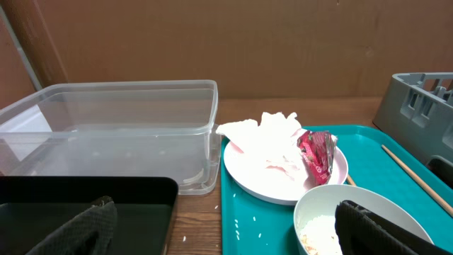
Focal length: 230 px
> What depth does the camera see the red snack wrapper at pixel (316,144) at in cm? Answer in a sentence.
It's 37.2cm away.
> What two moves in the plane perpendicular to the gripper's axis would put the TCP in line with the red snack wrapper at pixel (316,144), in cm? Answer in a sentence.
Go 14.5cm right and 11.5cm down.
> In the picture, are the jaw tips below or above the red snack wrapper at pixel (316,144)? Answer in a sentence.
The jaw tips appear below the red snack wrapper at pixel (316,144) in the picture.
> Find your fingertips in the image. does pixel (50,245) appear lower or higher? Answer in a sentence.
In the image, pixel (50,245) appears lower than the fingertips.
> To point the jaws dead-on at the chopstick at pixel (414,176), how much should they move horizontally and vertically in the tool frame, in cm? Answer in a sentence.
Move the gripper 27.5cm right and 13.8cm down.
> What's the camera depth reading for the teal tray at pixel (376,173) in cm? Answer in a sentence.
That's 34.7cm.
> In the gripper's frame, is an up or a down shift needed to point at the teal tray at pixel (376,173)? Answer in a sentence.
Shift down.
